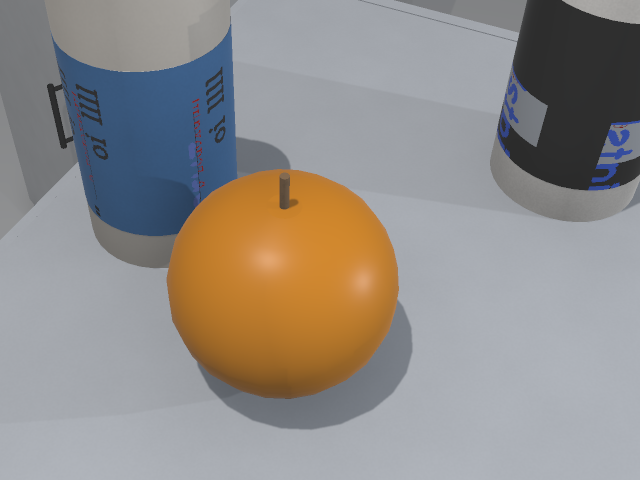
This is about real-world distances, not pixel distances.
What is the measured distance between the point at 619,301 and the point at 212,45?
150 millimetres

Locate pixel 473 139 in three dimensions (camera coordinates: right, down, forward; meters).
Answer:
(0.059, -0.038, 0.332)

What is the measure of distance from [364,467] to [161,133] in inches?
4.20

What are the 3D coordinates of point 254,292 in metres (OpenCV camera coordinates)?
(-0.016, 0.013, 0.209)

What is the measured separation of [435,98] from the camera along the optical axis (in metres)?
0.35

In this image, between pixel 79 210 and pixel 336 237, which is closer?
pixel 336 237

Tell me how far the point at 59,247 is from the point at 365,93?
137 millimetres

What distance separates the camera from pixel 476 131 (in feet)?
1.10

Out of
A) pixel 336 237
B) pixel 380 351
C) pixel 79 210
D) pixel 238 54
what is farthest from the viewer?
pixel 238 54

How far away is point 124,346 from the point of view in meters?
0.26

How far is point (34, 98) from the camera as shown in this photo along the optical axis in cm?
164.4

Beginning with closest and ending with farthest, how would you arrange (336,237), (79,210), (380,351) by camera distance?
(336,237) < (380,351) < (79,210)

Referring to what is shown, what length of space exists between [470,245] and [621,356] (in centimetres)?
6.0

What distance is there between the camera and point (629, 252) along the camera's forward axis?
0.29 meters

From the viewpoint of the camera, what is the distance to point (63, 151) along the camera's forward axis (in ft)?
5.39

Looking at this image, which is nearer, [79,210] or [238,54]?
[79,210]

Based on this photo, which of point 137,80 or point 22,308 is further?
point 22,308

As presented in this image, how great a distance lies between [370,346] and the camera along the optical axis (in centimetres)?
22.6

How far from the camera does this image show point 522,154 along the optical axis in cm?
29.5

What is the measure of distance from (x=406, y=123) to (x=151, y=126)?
0.13 meters

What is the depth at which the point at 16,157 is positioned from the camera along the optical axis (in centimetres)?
216.6

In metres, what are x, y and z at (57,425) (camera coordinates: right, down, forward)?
(-0.072, 0.051, 0.239)

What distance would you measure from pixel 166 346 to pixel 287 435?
47 millimetres
